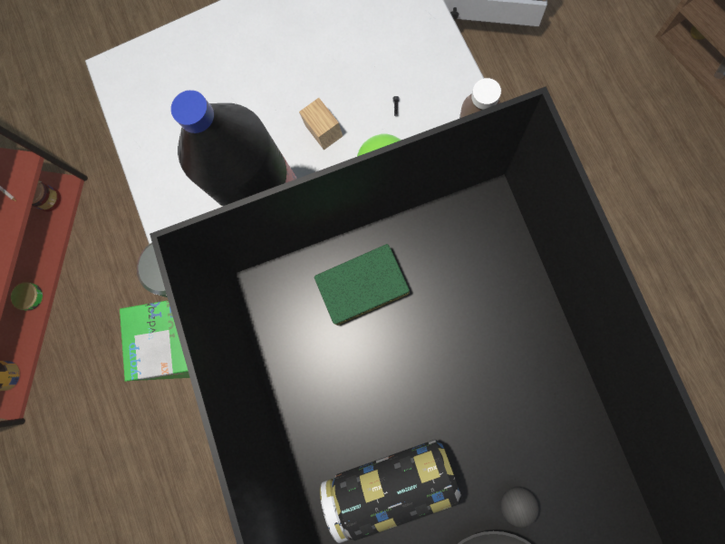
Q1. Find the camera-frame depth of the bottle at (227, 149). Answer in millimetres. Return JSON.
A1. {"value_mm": 475}

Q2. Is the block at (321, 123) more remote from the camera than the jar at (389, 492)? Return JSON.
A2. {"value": true}

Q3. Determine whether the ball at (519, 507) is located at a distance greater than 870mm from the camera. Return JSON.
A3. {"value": false}

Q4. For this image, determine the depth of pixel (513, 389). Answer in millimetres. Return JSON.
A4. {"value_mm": 672}

